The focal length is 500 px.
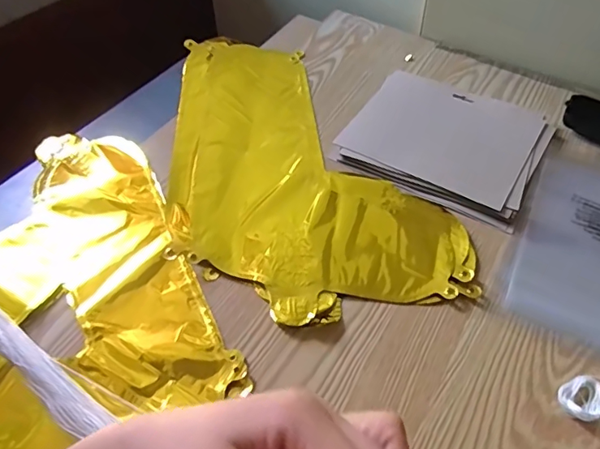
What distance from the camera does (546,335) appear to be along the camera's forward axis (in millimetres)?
423

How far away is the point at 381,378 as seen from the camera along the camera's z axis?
40.2 cm

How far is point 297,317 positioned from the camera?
43.0 cm

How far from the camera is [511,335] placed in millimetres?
424

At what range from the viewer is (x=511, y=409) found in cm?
38.6

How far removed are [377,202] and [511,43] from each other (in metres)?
0.36

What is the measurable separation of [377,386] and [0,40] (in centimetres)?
85.4

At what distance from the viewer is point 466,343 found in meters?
0.42

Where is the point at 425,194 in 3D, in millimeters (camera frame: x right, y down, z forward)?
(134, -32, 527)

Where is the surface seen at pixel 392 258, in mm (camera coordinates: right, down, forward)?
(87, 31, 470)

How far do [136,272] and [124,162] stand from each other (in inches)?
5.99

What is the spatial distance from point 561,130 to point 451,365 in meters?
0.35

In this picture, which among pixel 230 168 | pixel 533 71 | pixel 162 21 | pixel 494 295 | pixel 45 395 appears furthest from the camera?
pixel 162 21

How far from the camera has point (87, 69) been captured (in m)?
1.07

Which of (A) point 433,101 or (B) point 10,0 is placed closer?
(A) point 433,101

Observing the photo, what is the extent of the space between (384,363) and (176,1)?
3.731 ft

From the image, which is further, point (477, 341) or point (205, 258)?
point (205, 258)

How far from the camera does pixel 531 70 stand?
2.280 feet

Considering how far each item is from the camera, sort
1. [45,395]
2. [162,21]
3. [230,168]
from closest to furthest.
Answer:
1. [45,395]
2. [230,168]
3. [162,21]

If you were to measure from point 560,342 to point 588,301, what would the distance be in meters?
0.06

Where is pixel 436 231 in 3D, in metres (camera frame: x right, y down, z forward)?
(0.135, 0.006, 0.492)

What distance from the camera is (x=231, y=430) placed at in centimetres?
19.2

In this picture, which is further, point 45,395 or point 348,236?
point 348,236
